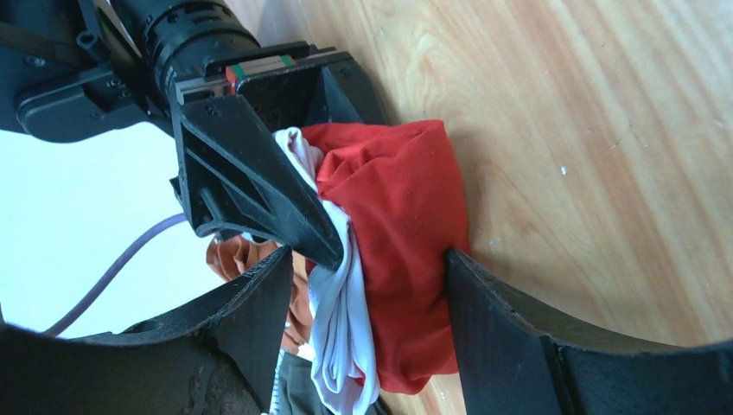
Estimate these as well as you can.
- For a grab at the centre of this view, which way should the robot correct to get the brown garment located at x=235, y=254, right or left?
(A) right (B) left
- B
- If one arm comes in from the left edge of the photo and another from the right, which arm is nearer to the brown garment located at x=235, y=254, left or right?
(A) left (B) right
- A
